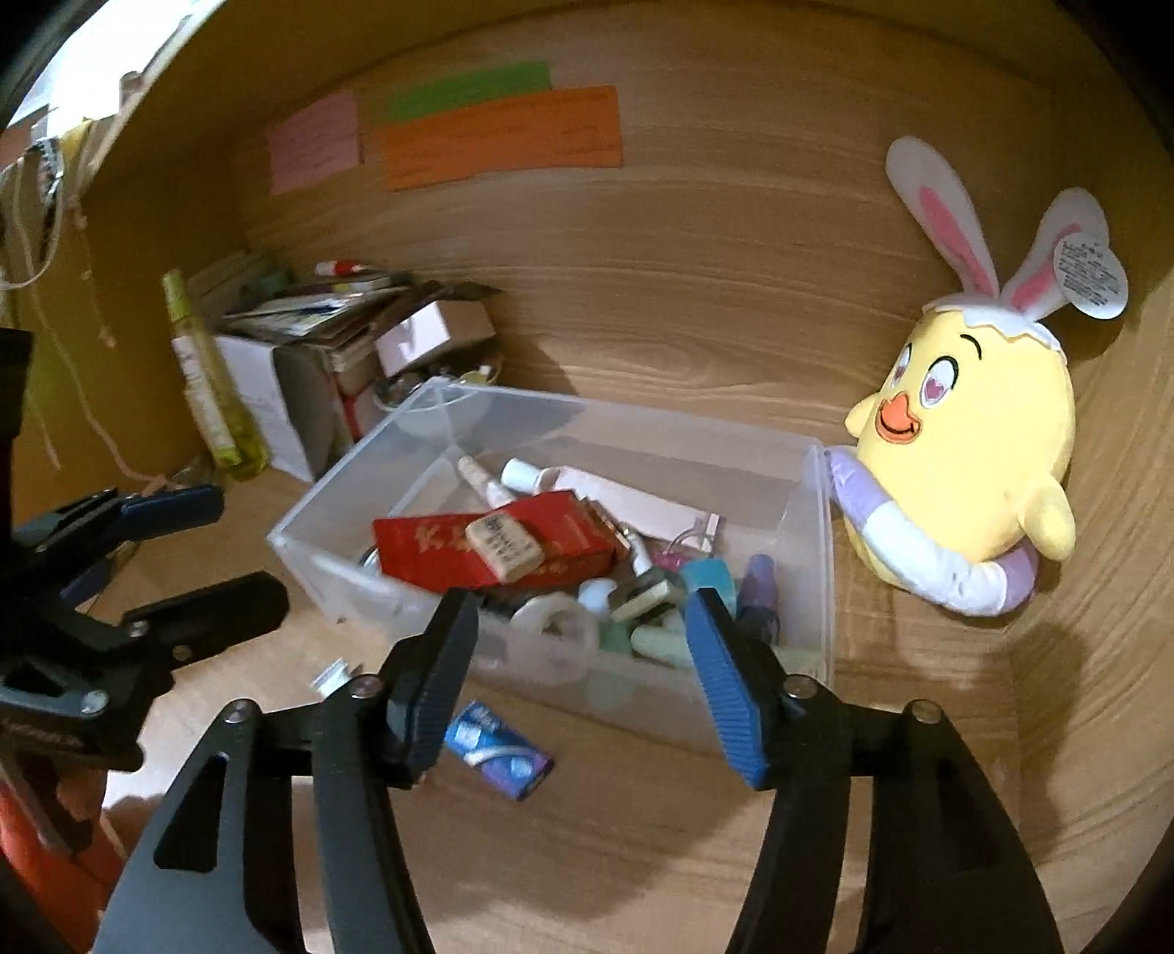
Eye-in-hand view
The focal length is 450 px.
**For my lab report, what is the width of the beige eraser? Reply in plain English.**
2.7 cm

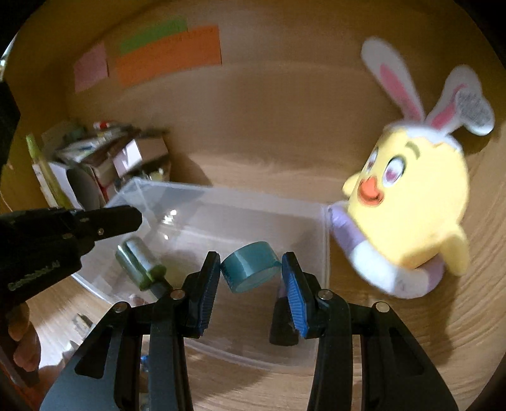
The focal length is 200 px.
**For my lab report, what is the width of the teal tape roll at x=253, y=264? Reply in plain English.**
3.5 cm

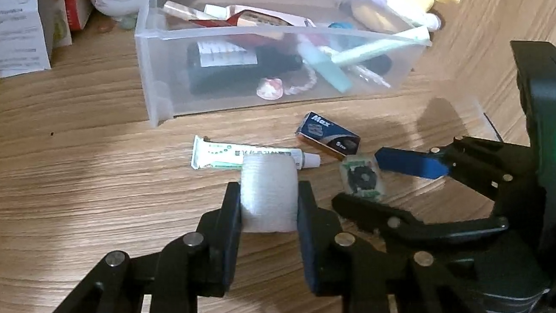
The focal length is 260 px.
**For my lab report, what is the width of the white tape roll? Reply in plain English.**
2.5 cm

